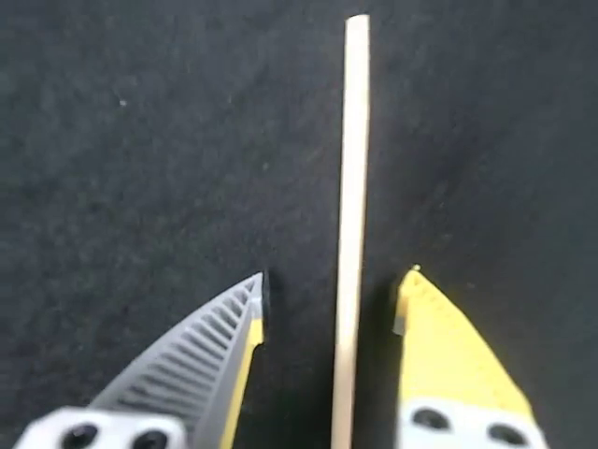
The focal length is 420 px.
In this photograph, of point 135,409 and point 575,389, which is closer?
point 135,409

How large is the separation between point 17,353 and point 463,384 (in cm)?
11.3

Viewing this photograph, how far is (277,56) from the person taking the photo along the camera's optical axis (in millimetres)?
110

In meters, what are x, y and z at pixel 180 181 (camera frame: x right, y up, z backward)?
(-0.029, 0.010, -0.113)

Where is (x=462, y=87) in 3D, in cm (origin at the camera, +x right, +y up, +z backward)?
(4.9, 3.7, -12.0)

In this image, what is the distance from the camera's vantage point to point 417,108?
119 millimetres

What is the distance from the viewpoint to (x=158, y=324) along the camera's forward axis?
12.3 centimetres

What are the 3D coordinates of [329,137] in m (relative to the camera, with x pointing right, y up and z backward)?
(0.011, 0.023, -0.118)

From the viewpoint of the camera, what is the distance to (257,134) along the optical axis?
4.49 inches

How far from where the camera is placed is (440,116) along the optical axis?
0.12m

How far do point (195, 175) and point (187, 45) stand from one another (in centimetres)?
3.2

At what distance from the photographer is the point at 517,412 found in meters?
0.08

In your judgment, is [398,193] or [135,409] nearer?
[135,409]

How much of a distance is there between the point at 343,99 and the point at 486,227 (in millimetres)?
58

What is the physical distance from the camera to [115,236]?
114 mm

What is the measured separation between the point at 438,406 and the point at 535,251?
0.261ft

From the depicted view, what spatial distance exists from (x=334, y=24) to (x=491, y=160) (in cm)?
6.0

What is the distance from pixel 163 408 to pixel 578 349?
136mm

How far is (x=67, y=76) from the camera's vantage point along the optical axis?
0.10 metres

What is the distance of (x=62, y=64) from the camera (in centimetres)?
10.1

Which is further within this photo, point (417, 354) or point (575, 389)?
point (575, 389)
